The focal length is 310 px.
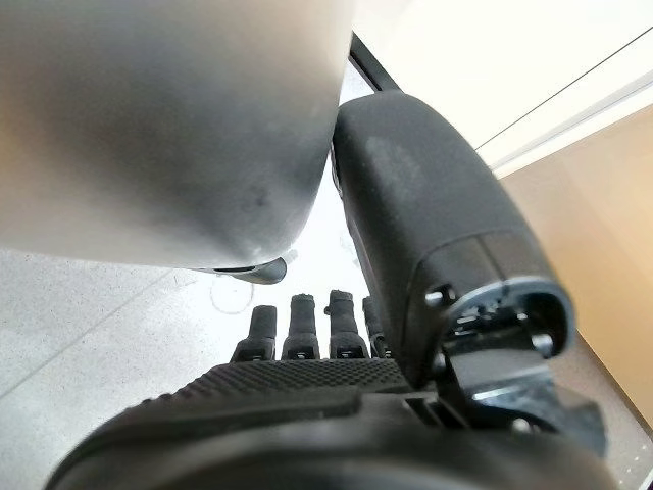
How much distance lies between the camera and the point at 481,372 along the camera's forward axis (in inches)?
1.88

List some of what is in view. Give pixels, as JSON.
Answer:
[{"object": "grey floor", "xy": [82, 316]}]

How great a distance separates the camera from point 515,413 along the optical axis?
0.05 metres

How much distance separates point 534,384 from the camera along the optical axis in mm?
46

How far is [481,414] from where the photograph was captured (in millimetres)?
46

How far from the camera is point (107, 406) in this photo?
59.3cm

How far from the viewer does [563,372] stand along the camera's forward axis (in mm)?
748

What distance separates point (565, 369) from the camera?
750 millimetres
